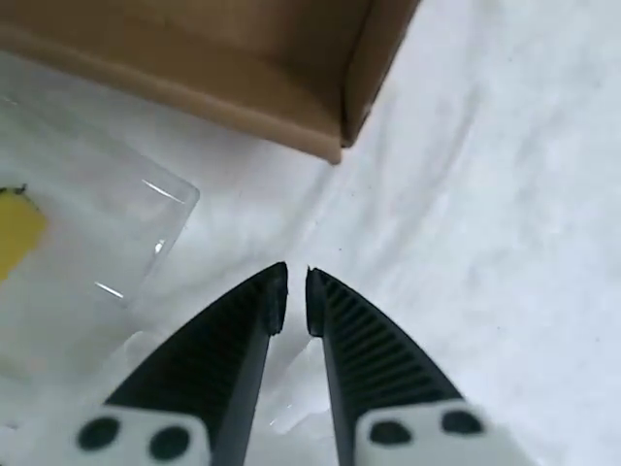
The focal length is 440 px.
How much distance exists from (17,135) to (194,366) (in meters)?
0.10

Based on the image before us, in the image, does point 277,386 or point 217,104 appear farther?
point 277,386

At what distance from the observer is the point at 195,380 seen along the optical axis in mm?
89

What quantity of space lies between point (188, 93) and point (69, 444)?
2.41 inches

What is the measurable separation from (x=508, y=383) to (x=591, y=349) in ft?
0.11

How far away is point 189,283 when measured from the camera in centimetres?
16.1

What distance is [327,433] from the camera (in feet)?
0.63

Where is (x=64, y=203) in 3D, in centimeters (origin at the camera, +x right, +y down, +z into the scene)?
(-8.6, -1.0, 14.9)

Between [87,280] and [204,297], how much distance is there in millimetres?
43

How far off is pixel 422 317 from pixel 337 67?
0.310 feet

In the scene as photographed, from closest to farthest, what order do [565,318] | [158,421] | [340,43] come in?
[158,421] < [340,43] < [565,318]

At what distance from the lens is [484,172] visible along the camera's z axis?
0.14 metres

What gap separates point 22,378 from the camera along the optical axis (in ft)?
0.60

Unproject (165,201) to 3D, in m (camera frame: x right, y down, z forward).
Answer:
(-0.052, -0.011, 0.147)

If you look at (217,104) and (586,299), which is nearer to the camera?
(217,104)

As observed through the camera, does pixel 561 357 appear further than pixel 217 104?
Yes

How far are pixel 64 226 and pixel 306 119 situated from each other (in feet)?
0.36

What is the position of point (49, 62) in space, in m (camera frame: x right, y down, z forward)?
(-0.049, -0.031, 0.079)

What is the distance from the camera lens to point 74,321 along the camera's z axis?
0.558ft

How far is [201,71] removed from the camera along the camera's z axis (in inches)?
3.59

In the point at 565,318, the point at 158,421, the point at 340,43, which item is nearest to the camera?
the point at 158,421

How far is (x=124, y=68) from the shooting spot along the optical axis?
0.258 ft

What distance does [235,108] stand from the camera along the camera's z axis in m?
0.08
